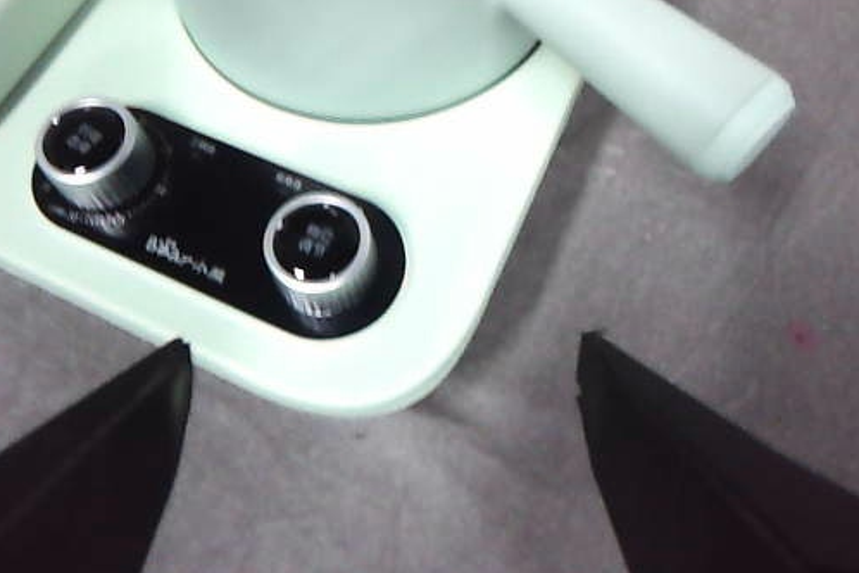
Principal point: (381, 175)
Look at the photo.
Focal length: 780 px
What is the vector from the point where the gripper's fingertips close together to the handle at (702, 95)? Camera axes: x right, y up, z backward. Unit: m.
0.079, 0.049, -0.071
